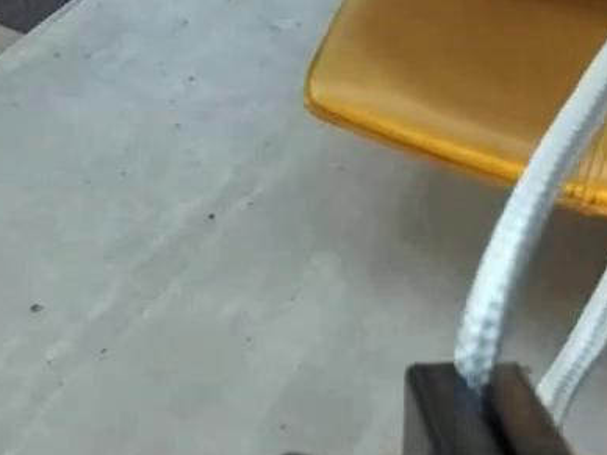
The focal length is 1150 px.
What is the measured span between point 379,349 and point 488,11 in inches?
8.70

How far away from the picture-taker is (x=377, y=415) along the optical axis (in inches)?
27.46

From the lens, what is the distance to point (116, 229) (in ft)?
2.603

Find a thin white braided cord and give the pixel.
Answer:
[538,183]

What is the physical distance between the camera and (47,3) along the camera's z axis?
80.11 inches

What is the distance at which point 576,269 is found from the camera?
2.668 ft

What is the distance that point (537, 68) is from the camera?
26.89 inches

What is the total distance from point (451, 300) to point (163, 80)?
1.027 ft

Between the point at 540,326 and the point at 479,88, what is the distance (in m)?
0.183

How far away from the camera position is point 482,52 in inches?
27.24

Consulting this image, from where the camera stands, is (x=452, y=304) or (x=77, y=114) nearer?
(x=452, y=304)

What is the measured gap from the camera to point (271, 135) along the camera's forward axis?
2.942 feet

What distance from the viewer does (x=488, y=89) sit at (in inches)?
26.45

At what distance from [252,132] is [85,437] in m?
0.325

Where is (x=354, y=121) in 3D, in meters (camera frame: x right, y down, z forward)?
(0.029, -0.060, 0.666)

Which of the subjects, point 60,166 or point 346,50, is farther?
point 60,166

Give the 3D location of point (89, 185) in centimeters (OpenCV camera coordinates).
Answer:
(-15.3, -3.0, 82.5)

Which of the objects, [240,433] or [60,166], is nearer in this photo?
[240,433]
